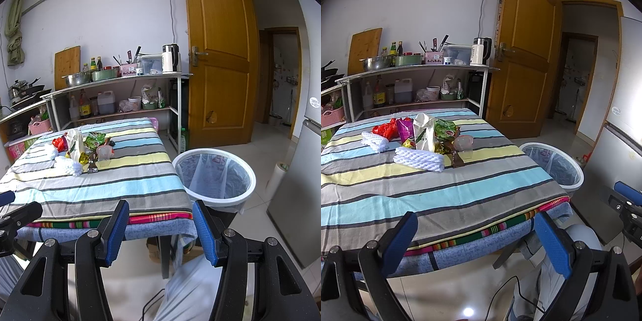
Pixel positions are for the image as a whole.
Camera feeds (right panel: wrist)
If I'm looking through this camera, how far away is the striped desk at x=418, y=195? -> I'd estimate 22.3 centimeters.
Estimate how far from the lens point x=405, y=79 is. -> 102.4 centimeters from the camera.
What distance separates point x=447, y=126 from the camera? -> Depth: 34.4 centimeters.
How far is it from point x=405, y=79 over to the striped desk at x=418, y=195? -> Close to 121.0 centimeters.
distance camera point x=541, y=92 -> Somewhere near 146.8 centimeters.
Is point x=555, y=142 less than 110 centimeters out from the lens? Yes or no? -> No
